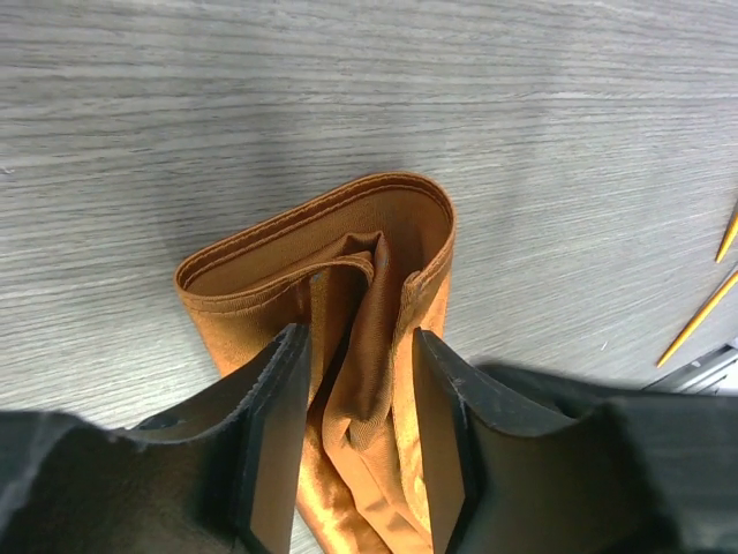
Distance from camera to the point at (534, 345): does it exceed 10 cm? Yes or no?
yes
What's the depth to the point at (255, 316)?
Its depth is about 14.2 cm.
Determine whether the point at (285, 35) or the point at (367, 298) is closer to the camera.
The closer one is the point at (285, 35).
